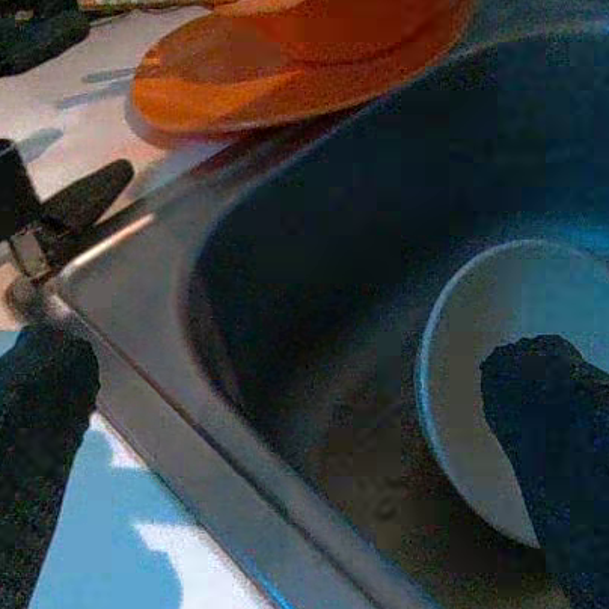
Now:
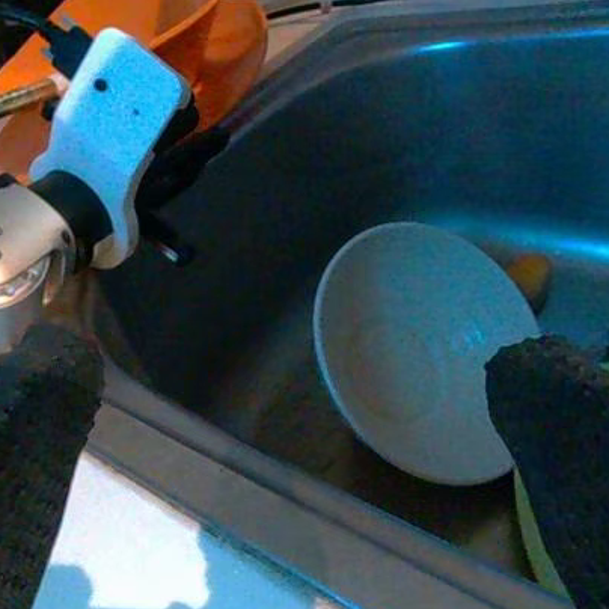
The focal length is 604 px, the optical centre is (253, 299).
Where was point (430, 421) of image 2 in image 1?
hidden
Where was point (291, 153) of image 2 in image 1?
[425, 129]
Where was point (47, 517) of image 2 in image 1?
on the gripper
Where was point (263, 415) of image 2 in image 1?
[340, 408]
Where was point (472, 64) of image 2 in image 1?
out of view
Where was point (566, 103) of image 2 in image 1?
out of view
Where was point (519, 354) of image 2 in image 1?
on the gripper
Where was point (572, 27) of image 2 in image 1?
out of view
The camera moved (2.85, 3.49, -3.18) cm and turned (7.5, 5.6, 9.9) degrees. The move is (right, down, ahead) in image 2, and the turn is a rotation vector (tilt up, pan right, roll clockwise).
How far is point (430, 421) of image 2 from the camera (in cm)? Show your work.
Same point in image 1: hidden, so can't triangulate
Depth by eye ≈ 34.4 cm
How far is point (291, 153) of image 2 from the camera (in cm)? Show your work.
Same point in image 1: (425, 129)
Lens distortion: small
Corrected for the turn = (425, 129) rotated by (-7.5, -5.6, -9.9) degrees = (336, 193)
Shift in x = 336 - 291 = 45 px
Pixels from centre = 336 - 253 = 83 px
Depth = (focal length × move right - pixels from centre × move ahead) / shift = (604 × 2.85 - 83 × (-3.18)) / 45 = (1721.4 - (-263.94)) / 45 = 1985.34 / 45 = 44.1 cm
